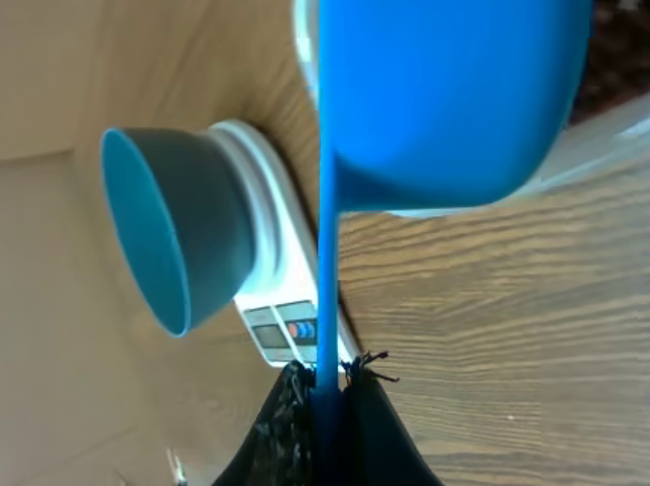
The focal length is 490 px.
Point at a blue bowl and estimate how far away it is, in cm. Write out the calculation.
Pixel: (181, 214)
Endpoints: (148, 129), (214, 312)
Span in the image = sqrt((214 - 148)^2 + (312 - 129)^2) = 195 px
Actual span ≈ 13.7 cm
Depth = focal length * actual span / span in the image = 490 * 13.7 / 195 = 34.4 cm
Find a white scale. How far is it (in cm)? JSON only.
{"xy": [278, 291], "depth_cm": 40.1}
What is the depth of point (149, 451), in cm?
105.6
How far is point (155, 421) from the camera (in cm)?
107.4
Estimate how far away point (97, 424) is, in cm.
101.8
